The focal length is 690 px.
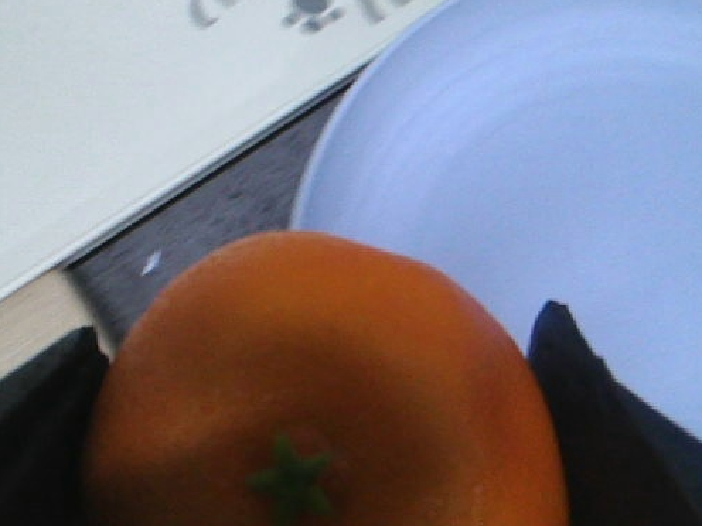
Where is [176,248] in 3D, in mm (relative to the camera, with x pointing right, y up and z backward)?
(-59, 5, -231)

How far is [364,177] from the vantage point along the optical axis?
22.3cm

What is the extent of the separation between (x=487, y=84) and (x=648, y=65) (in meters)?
0.060

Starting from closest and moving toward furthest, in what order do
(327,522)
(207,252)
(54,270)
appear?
(327,522) → (54,270) → (207,252)

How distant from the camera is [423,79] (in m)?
0.233

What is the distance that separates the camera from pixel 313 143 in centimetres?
24.7

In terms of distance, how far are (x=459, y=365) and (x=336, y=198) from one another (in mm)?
129

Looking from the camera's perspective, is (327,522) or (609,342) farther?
(609,342)

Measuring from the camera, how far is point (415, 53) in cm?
22.8

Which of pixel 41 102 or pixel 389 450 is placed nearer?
pixel 389 450

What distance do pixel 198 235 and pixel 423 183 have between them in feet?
0.257

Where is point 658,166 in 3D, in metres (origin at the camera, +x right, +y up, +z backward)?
(0.107, 0.034, -0.243)

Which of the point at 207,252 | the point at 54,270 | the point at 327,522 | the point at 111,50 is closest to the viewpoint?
the point at 327,522

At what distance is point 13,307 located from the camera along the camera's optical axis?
0.676 ft

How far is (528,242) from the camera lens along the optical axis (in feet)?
0.765

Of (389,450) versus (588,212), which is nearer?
(389,450)

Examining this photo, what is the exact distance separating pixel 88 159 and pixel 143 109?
2.7cm

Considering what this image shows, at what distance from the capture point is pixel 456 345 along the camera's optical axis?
0.093 metres

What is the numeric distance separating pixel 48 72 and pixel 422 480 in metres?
0.229

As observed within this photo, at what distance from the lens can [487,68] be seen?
242 millimetres

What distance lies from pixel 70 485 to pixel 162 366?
0.022m

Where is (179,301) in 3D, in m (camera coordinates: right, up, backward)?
(-0.025, -0.006, -0.099)

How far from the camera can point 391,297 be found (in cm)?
9.4
